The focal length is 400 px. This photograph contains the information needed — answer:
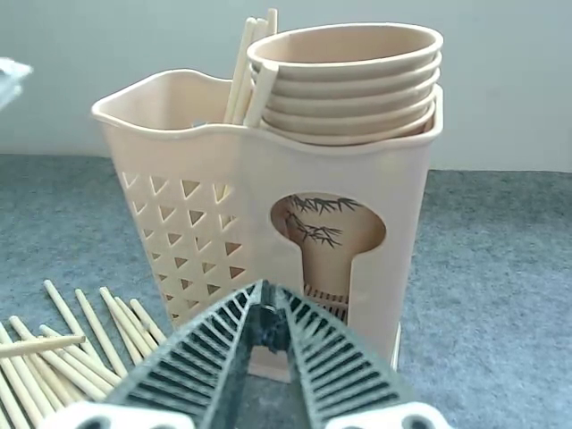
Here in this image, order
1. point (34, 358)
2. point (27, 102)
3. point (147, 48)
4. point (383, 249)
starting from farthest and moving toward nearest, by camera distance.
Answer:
point (27, 102) > point (147, 48) > point (34, 358) > point (383, 249)

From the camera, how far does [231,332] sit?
105 mm

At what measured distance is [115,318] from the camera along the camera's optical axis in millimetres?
282

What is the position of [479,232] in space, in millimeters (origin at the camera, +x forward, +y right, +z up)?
(355, 161, -15)

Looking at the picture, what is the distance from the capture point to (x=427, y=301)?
0.289 metres

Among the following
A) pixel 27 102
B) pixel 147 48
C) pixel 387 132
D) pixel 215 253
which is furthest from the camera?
pixel 27 102

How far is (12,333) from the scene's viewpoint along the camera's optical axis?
0.275 m

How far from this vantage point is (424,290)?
0.978ft

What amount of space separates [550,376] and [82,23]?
0.521 m

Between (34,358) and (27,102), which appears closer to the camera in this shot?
(34,358)

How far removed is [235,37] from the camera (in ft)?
1.370

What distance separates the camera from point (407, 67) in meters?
0.133

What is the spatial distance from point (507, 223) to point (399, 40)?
25.2cm

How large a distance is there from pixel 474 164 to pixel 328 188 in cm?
35.0

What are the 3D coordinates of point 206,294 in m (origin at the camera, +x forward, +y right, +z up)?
(0.218, -0.048, -0.043)

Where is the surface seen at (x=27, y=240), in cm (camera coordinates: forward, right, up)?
(36.8, -24.5, -2.3)

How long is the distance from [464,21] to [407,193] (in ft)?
0.989

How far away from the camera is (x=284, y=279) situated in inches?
7.63

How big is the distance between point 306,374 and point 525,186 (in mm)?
409

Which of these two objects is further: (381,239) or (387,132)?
(381,239)

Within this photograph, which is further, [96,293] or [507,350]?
[96,293]

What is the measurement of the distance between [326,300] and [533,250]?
0.726 ft

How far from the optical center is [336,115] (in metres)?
0.138
